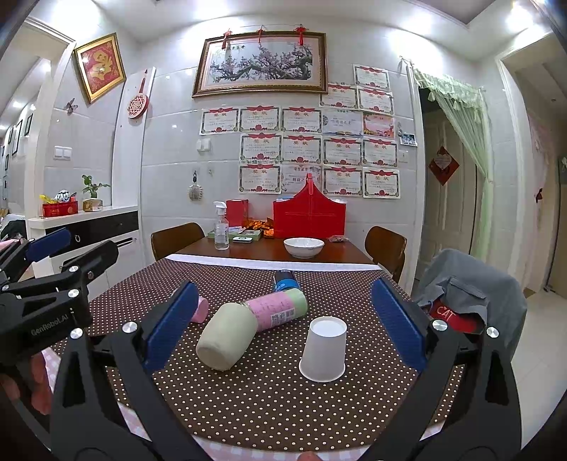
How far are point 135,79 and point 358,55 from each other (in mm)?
1892

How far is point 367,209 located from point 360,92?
2.785 ft

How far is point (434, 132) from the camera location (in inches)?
74.25

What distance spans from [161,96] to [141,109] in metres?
0.190

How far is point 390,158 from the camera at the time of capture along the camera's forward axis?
136.3cm

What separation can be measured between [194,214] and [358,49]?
1.778 metres

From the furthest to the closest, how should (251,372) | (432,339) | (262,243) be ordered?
(262,243), (251,372), (432,339)

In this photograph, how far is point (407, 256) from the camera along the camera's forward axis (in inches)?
56.92

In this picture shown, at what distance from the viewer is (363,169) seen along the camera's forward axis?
1.383 meters

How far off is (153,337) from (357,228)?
4.822 feet

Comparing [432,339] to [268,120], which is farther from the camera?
[268,120]

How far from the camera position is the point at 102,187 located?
130.1cm

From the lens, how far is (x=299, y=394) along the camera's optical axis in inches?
9.13

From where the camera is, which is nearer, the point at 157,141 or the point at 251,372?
the point at 251,372

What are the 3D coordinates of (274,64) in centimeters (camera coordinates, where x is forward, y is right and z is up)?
(129.1, -7.7, 111.6)

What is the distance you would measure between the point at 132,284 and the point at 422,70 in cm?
227.1

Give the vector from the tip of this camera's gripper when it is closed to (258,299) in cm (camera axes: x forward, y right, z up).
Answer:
(26.5, -5.0, -11.5)

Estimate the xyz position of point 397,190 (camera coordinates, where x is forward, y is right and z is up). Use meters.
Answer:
(1.390, 0.791, 0.201)

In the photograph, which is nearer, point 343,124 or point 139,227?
point 343,124

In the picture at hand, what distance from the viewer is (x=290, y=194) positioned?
1.424 metres

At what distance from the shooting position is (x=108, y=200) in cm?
141.4

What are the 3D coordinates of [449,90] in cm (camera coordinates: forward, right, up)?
(121.4, 139.9, 109.6)

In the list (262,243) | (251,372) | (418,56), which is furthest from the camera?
(418,56)

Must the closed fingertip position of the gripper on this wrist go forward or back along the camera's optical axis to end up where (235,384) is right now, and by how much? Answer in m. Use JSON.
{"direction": "forward", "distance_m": 0.119}

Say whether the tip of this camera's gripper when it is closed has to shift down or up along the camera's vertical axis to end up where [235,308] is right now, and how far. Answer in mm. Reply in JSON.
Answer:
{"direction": "down", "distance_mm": 112}

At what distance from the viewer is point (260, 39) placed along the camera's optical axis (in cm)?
125.8

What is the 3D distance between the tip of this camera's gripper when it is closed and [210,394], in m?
0.248
